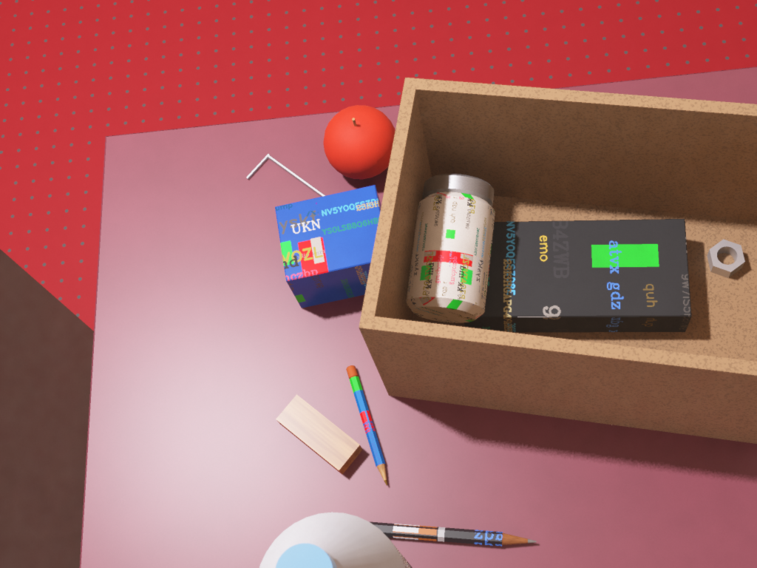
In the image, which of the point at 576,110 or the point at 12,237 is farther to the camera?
the point at 12,237

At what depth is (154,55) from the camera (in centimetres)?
179.5

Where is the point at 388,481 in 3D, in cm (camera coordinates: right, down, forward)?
(0.8, 15.9, 86.6)

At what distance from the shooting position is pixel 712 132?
78.6cm

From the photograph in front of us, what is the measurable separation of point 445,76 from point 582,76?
215 mm

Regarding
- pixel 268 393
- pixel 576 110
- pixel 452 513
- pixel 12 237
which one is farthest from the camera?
pixel 12 237

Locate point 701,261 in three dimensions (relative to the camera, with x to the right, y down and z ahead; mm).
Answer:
(270, -19, 897)

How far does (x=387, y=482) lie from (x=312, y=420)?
7.9 centimetres

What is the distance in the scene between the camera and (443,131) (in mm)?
853

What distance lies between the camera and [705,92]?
958 millimetres

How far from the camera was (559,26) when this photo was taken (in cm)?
171.3

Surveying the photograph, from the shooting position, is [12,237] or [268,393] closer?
[268,393]

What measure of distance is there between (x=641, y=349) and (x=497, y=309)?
0.178 metres

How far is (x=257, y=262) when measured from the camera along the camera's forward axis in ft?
3.129

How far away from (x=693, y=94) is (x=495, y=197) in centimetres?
20.1

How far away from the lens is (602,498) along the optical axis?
0.839 m

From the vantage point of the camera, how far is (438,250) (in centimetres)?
82.3
